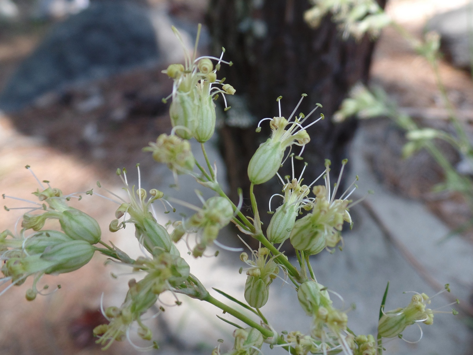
depth of the green stem at (279, 257)
Don't use digits.
Eight centimetres
depth from camera for the drooping flower head at (196, 94)
Don't use digits.
Eight centimetres
So how far is the slender stem at (237, 315) from the drooping flower head at (196, 94)? Don't use digits.
Four centimetres
How far from the camera would you say the slender stem at (237, 315) is? Don't use digits.
Seven centimetres
